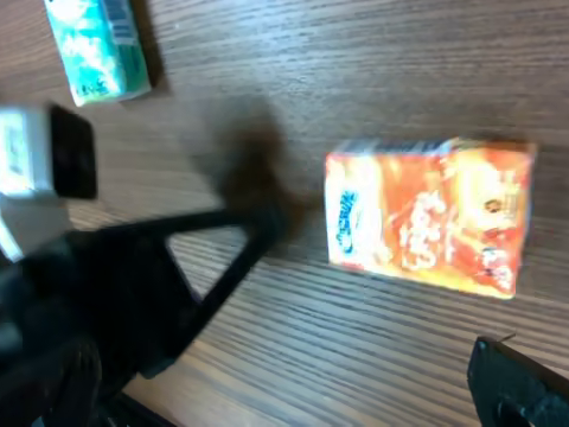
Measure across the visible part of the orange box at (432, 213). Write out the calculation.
Physical size ≈ 7.4 cm
Edges: (325, 205), (529, 222)
Size in the image = sqrt((529 - 325)^2 + (222 - 205)^2) = 205 px
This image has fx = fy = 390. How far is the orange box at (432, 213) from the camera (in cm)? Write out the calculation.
Distance = focal length * physical size / size in the image = 390 * 7.4 / 205 = 14.1 cm
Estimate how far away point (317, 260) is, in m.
0.214
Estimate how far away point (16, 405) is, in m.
0.066
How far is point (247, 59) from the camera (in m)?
0.196
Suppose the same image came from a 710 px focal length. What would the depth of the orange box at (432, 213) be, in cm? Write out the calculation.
Distance = focal length * physical size / size in the image = 710 * 7.4 / 205 = 25.6 cm
